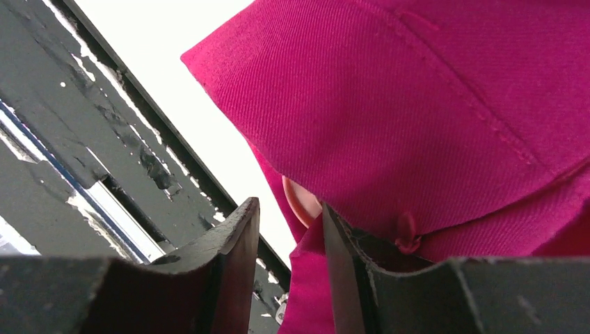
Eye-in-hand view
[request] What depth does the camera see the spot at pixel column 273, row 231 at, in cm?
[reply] Depth: 17.4 centimetres.
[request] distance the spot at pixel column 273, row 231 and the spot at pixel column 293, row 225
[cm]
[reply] Roughly 1.5 centimetres in a straight line.
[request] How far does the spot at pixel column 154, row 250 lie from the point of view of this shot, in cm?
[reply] I'd estimate 18.2 centimetres.
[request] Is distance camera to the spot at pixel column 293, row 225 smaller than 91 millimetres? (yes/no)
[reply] no
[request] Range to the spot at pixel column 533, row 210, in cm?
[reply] Roughly 11.2 centimetres from the viewpoint.
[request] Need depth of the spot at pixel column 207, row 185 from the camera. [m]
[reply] Estimated at 0.168 metres.
